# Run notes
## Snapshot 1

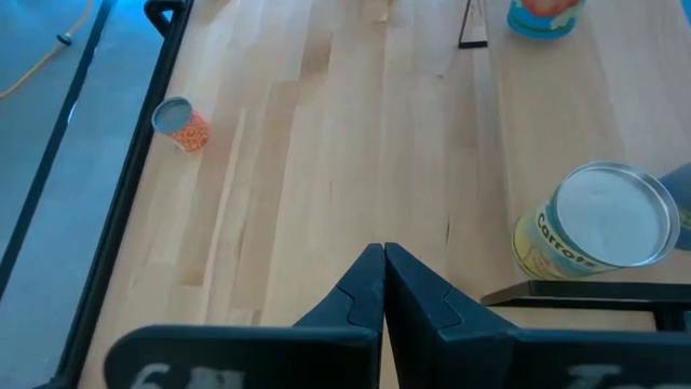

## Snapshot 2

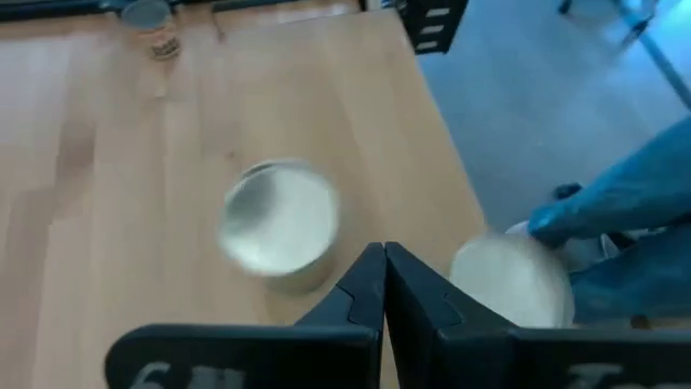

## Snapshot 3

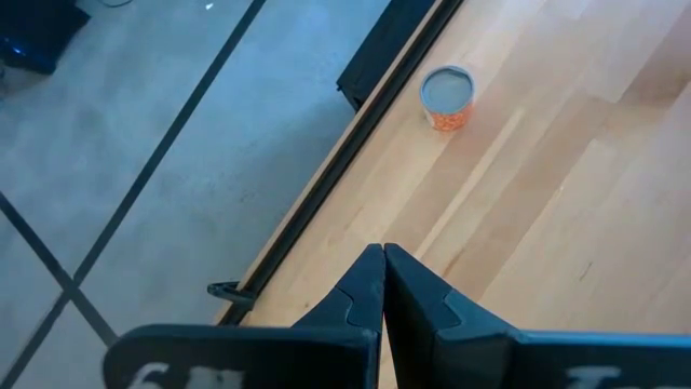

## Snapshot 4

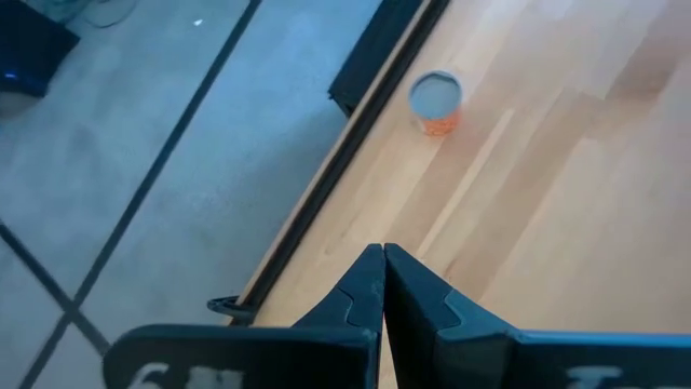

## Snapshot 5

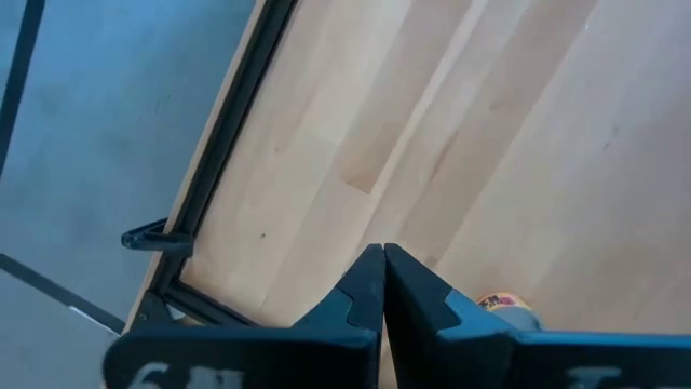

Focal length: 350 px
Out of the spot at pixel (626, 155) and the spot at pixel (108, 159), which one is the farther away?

spot at pixel (108, 159)

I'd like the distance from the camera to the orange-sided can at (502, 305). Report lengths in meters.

0.326

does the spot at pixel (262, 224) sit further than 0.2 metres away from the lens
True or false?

True

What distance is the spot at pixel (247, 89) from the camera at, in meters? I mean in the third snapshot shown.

1.662

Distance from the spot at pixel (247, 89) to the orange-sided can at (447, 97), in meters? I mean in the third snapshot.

1.430

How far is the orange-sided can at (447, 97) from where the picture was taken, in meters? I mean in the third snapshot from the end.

0.427

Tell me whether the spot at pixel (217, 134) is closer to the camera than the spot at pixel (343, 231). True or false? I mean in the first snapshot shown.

False

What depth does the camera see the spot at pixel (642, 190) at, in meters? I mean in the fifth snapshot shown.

0.316

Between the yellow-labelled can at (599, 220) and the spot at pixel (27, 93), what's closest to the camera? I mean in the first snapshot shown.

yellow-labelled can at (599, 220)

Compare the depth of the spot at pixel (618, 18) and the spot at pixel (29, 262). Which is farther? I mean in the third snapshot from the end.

spot at pixel (29, 262)

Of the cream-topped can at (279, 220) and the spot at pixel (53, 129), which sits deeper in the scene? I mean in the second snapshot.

spot at pixel (53, 129)

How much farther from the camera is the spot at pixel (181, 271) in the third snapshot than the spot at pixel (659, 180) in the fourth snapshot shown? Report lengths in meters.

1.181

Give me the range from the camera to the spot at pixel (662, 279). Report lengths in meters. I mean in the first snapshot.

0.279

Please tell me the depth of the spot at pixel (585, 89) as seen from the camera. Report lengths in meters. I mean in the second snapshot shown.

1.620

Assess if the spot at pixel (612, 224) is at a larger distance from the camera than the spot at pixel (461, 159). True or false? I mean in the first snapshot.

False

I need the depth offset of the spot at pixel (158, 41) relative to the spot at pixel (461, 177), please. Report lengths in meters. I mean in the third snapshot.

1.467

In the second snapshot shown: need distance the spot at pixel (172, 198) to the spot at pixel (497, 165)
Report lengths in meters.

1.303

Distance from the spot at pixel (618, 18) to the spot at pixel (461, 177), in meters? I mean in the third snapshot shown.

0.277

